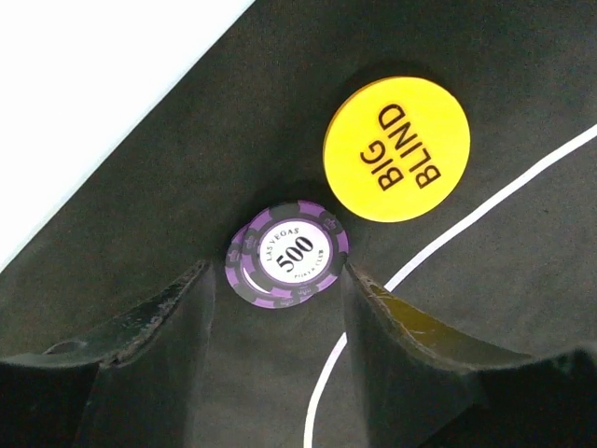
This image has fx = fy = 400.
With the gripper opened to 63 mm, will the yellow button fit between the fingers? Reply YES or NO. YES
